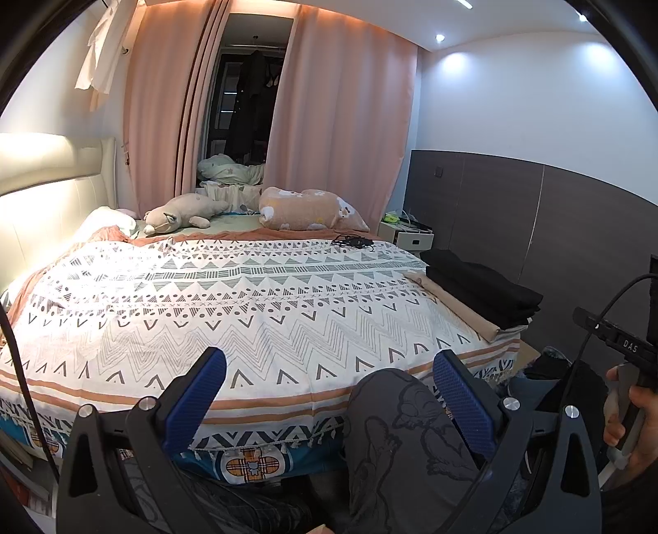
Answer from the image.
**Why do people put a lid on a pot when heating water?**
A lid traps heat and steam, so the water boils faster.

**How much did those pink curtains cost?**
I can't tell from the photo.

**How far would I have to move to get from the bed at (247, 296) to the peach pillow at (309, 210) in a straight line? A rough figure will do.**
0.9 metres.

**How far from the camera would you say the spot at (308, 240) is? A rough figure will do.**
1.1 metres.

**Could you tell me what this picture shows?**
It shows a bedroom with a bed under a patterned cover, pink curtains, a plush toy and folded clothes, with black gripper jaws with blue pads in the foreground.

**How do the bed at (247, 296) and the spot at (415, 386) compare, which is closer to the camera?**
The spot at (415, 386).

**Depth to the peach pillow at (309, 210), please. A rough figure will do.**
1.4 metres.

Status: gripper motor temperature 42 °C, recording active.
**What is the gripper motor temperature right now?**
42 °C

